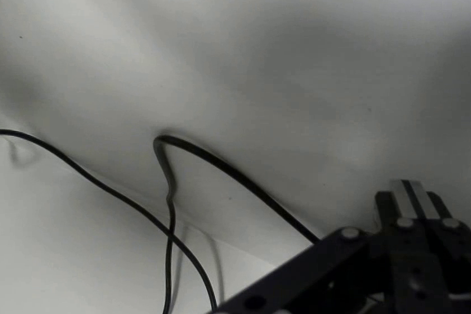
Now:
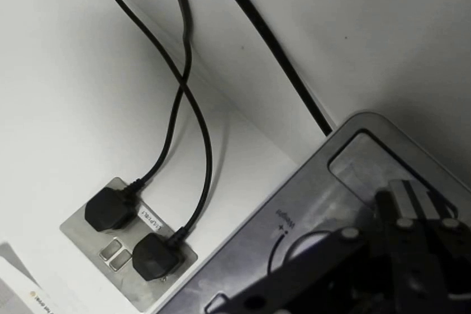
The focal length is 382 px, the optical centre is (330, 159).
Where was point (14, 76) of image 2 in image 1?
[1, 278]
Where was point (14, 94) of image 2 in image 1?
[5, 296]
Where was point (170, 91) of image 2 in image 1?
[160, 246]
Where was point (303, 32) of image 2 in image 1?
[284, 183]
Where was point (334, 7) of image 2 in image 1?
[308, 167]
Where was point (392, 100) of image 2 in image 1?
[367, 214]
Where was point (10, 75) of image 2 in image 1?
out of view
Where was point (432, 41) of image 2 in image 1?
[385, 178]
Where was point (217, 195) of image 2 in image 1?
out of view
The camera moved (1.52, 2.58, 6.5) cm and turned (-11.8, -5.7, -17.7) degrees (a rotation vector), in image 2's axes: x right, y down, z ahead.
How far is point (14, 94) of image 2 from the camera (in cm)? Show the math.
Same point in image 1: (5, 296)
Lens distortion: small
With the camera's turn undone = (5, 296) rotated by (11.8, 5.7, 17.7) degrees = (60, 119)
Disparity in x = 60 - 14 = 46 px
Pixels from centre = 60 - 330 = -270 px
Depth = (focal length * move right - pixels from centre * move ahead) / disparity = (382 * 1.52 - (-270) * 6.5) / 46 = (580.64 - (-1755)) / 46 = 2335.64 / 46 = 50.8 cm
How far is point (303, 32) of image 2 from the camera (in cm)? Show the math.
Same point in image 1: (284, 183)
Lens distortion: small
With the camera's turn undone = (284, 183) rotated by (11.8, 5.7, 17.7) degrees = (328, 96)
Disparity in y = 96 - 32 = 64 px
Pixels from centre = 96 - 159 = -63 px
Depth = (focal length * move down - pixels from centre * move ahead) / disparity = (382 * 2.58 - (-63) * 6.5) / 64 = (985.56 - (-409.5)) / 64 = 1395.06 / 64 = 21.8 cm
